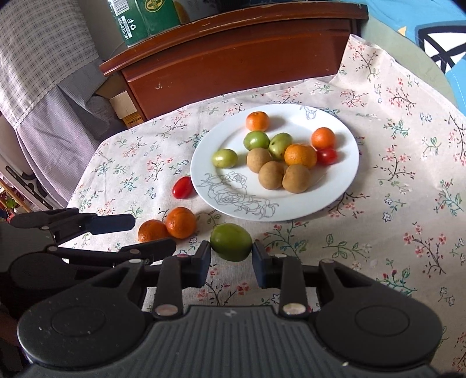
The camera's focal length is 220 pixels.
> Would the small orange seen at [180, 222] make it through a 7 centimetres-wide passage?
yes
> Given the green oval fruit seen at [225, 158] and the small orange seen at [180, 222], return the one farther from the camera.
green oval fruit
